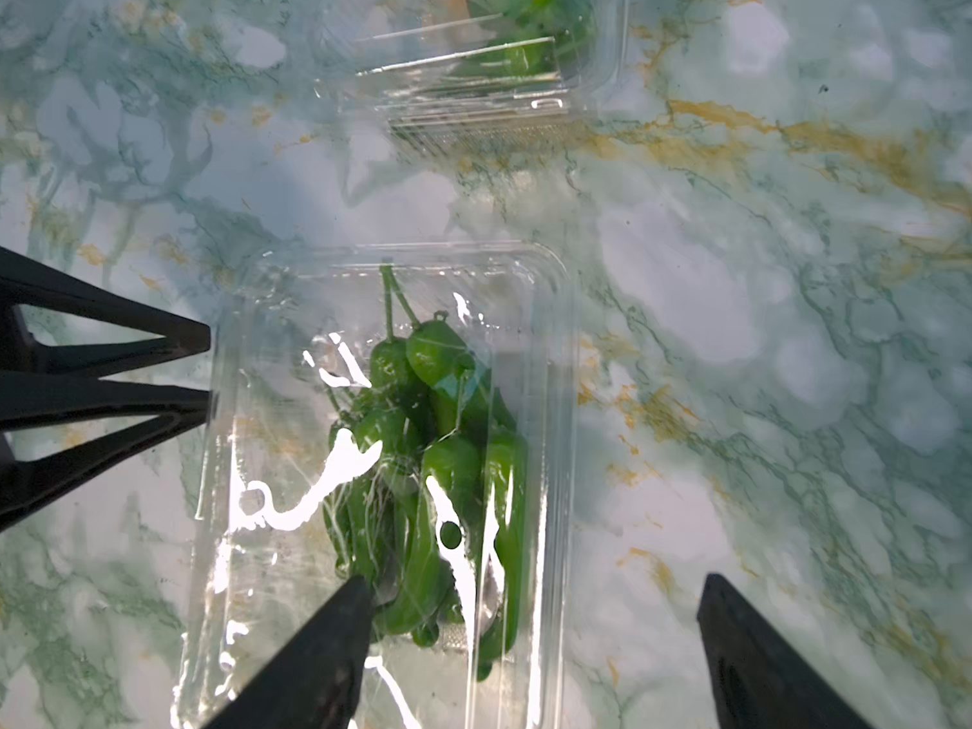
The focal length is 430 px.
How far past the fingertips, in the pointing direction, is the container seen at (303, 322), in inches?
Estimated 5.8 in.

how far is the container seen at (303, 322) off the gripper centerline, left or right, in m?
It comes to 0.117 m to the left.

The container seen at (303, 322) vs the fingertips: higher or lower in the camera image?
In the camera image, the container seen at (303, 322) appears higher than the fingertips.

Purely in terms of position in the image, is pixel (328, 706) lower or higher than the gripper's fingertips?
Pixel (328, 706) is lower in the image.

